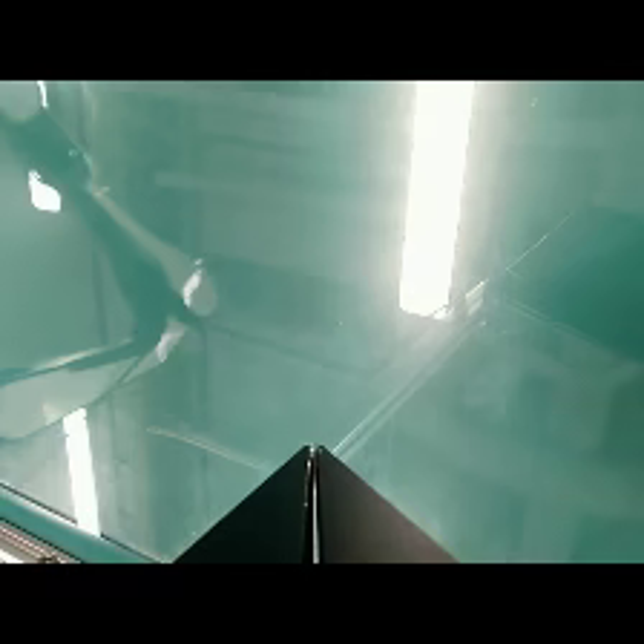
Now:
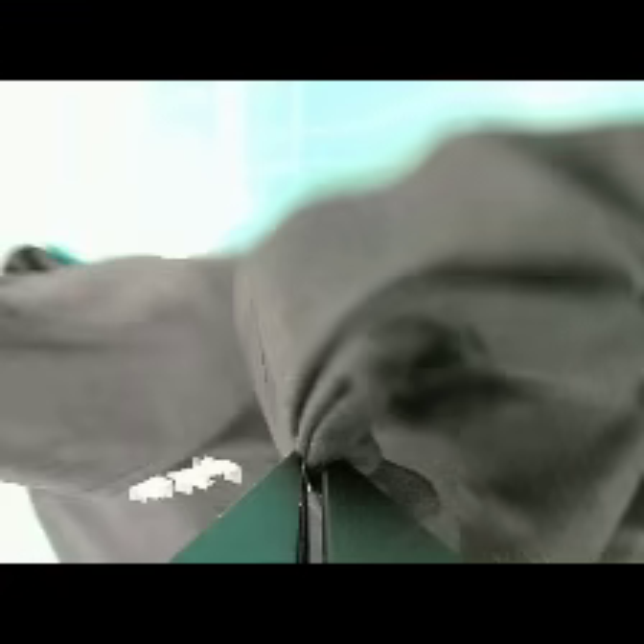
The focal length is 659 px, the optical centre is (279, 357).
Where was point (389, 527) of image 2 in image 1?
on the gripper
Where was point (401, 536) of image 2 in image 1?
on the gripper
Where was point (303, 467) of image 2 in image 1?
on the gripper
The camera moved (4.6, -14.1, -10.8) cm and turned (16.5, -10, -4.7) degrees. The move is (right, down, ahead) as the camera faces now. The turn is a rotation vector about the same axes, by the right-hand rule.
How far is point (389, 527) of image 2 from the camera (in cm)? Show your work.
Same point in image 1: it moves with the camera, so can't triangulate
Depth ~ 11.7 cm
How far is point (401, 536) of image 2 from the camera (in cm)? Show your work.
Same point in image 1: it moves with the camera, so can't triangulate
Depth ~ 11.3 cm
